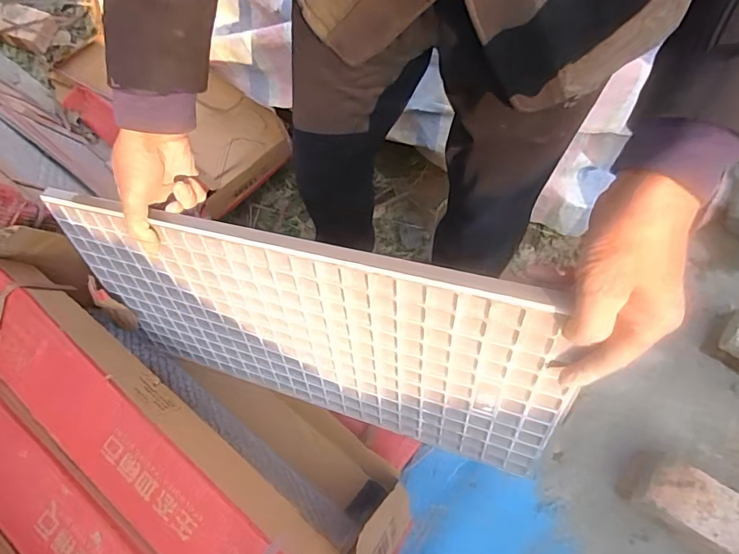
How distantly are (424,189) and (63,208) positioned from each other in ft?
3.215

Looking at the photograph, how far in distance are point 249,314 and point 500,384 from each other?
0.279 m

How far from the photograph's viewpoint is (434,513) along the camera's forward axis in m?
0.978

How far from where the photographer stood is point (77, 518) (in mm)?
436

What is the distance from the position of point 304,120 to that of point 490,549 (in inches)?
36.10

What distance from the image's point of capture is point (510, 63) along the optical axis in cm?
50.7

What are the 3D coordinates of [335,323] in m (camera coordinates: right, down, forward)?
(-0.038, 0.050, 0.480)

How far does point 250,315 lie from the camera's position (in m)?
0.529

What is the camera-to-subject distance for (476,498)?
1014 mm

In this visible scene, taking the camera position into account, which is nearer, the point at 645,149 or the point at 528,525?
the point at 645,149

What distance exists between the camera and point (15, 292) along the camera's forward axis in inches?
21.48

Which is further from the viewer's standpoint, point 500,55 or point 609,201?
point 500,55

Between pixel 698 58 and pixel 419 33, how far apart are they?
1.064 feet

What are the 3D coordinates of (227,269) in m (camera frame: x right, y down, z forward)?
(-0.152, -0.006, 0.481)

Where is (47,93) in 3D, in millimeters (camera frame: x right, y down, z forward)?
(-1032, -585, 1439)

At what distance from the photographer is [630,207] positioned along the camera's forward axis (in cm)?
31.8

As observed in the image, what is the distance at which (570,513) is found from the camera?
103.9 centimetres

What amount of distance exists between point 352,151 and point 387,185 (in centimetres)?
50.6

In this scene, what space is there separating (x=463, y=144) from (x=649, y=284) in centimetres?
47.7

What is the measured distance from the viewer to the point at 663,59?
1.162 feet

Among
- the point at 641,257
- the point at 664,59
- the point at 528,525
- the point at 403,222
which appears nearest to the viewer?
the point at 641,257

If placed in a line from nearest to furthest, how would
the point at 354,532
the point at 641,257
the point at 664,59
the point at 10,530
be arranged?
the point at 641,257 → the point at 664,59 → the point at 10,530 → the point at 354,532

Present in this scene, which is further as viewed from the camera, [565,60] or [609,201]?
[565,60]
